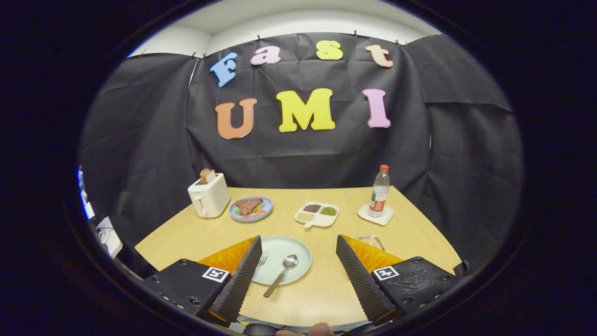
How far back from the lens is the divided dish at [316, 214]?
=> Close to 0.562 meters.
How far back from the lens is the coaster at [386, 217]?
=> Close to 0.487 meters.
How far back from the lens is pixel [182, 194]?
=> Close to 0.840 meters.
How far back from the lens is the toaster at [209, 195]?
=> Close to 0.500 meters.
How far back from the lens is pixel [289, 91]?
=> Close to 0.819 meters.
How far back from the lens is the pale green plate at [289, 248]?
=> Close to 0.379 meters.
